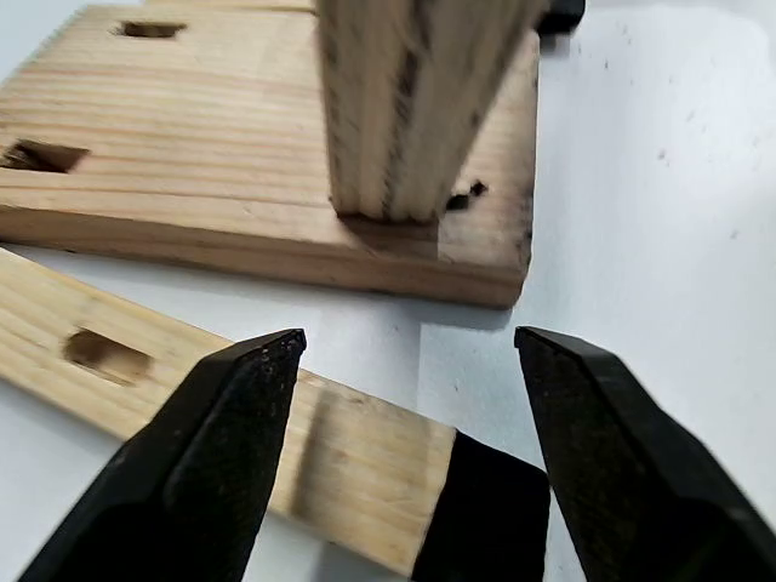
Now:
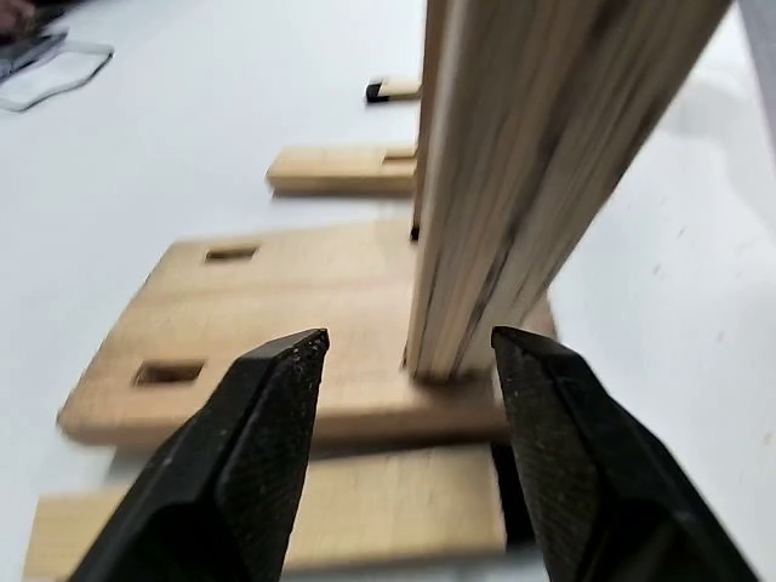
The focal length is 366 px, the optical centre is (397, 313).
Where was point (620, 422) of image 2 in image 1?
on the gripper
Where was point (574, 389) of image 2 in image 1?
on the gripper
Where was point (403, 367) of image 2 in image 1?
[327, 205]
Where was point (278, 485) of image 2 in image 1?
on the gripper
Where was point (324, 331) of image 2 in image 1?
on the gripper
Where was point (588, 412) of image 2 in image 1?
on the gripper
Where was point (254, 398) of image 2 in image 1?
on the gripper
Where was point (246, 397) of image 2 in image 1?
on the gripper
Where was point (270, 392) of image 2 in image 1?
on the gripper
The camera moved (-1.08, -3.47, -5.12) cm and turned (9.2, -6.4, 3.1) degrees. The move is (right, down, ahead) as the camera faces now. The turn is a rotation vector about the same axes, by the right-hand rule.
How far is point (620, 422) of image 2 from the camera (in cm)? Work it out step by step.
Match in image 1: it moves with the camera, so can't triangulate
Estimated depth ≈ 5.9 cm
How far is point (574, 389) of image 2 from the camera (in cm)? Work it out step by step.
Match in image 1: it moves with the camera, so can't triangulate
Estimated depth ≈ 6.4 cm
